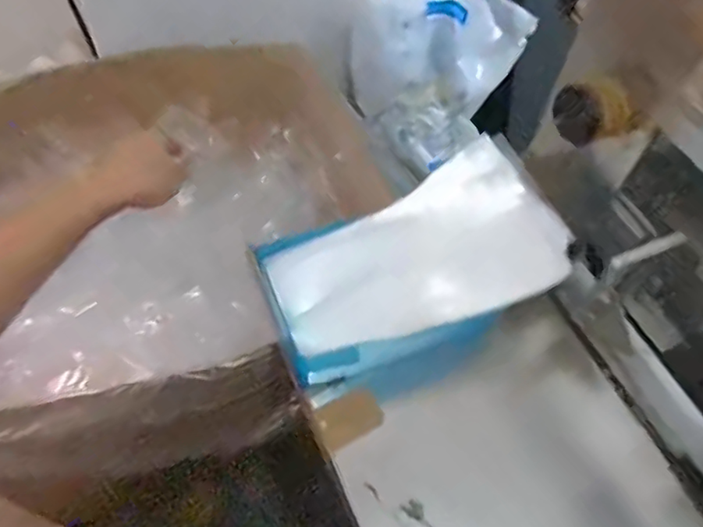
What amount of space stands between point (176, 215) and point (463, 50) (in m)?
0.899

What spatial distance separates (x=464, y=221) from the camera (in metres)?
0.515

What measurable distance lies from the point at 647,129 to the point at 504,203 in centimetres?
12.6

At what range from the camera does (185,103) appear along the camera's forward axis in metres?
0.939

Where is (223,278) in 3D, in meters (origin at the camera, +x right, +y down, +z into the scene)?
(-0.193, 0.023, 0.869)

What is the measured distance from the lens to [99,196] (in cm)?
48.6

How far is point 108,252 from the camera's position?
2.690 ft

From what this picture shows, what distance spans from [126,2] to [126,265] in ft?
1.767

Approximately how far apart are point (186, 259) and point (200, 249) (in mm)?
26

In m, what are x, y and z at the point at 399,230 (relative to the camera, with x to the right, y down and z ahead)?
(0.044, -0.030, 0.522)

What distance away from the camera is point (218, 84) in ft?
3.111

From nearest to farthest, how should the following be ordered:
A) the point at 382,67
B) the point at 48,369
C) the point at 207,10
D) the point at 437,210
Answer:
the point at 437,210 → the point at 48,369 → the point at 207,10 → the point at 382,67

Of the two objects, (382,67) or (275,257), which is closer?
(275,257)

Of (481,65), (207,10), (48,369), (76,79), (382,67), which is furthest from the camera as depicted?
(481,65)

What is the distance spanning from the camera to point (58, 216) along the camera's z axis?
0.464m

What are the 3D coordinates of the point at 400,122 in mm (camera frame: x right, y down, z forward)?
(122, -350, 1424)

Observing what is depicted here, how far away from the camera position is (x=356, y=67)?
1.329 metres

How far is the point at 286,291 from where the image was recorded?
20.80 inches

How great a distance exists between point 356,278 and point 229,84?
1.889ft

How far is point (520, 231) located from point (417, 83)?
93.7cm

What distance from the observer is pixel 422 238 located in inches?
20.47

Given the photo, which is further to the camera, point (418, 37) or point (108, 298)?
point (418, 37)

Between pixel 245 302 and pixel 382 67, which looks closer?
pixel 245 302
